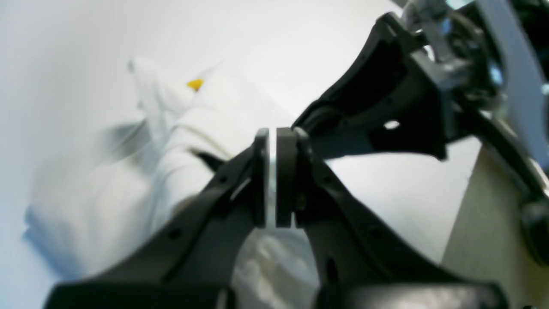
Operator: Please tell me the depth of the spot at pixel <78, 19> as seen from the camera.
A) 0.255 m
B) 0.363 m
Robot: A)
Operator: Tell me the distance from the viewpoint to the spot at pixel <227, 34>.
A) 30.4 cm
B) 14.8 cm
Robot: A)
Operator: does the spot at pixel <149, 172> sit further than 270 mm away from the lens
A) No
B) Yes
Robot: A)
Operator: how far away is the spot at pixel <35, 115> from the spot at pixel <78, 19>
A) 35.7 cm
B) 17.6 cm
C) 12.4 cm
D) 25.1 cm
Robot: C)
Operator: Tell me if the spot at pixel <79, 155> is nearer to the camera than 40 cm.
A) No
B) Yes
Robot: B)
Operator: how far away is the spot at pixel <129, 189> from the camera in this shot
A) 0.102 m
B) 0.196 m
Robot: B)
